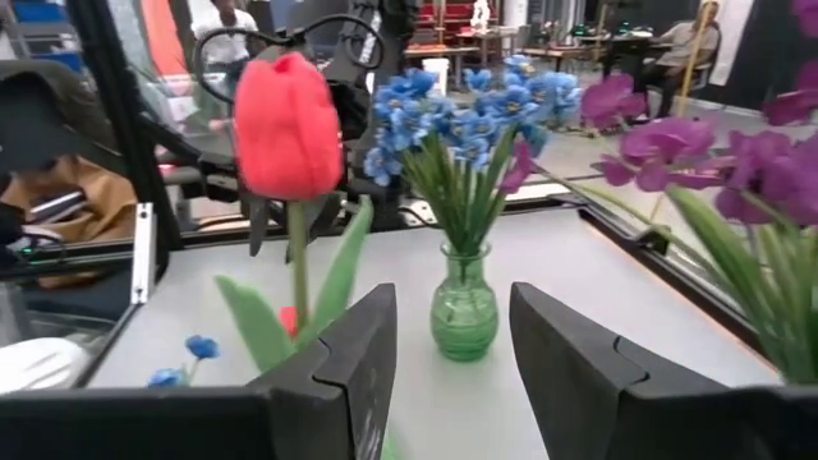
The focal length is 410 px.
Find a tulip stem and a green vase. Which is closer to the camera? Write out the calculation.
Tulip stem: pixel (297, 221), depth ~ 14.1 cm
Green vase: pixel (464, 302), depth ~ 42.5 cm
Depths: 14.1 < 42.5
Closer: tulip stem
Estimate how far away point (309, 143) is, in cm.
12.8
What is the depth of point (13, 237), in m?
0.622
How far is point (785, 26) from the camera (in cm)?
403.1
